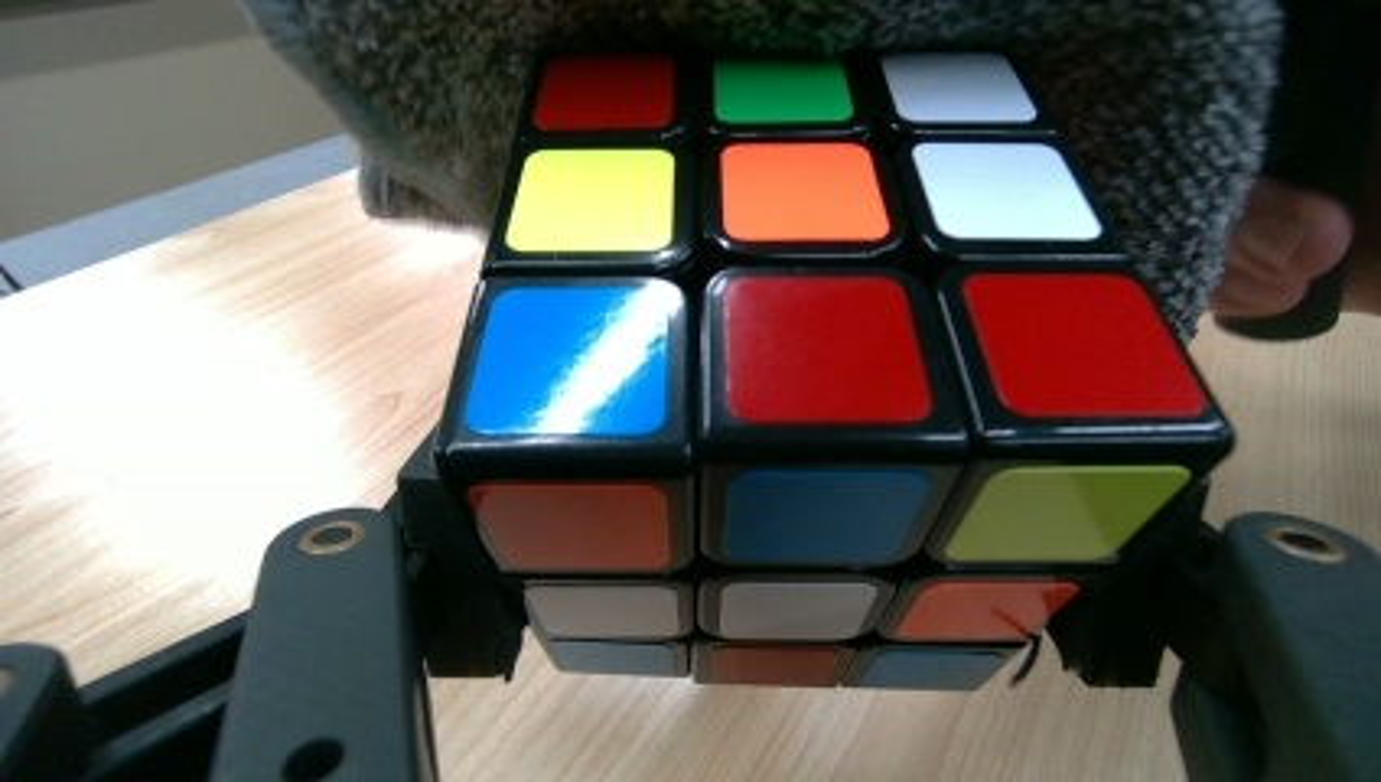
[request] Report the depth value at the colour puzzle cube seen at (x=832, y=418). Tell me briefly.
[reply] Roughly 0.057 meters from the viewpoint.
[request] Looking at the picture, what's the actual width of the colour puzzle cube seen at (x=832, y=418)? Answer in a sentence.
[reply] My estimate is 0.063 meters.
